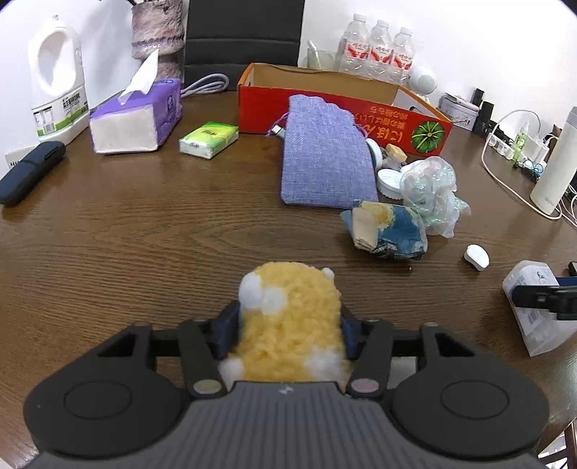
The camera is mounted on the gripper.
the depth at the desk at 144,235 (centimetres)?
About 20.5 centimetres.
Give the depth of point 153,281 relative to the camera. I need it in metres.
About 0.176 metres.
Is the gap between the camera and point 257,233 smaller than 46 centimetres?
Yes.
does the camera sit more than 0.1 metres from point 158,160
Yes.
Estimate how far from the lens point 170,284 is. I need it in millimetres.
About 176 millimetres.
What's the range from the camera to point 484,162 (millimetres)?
About 419 millimetres.
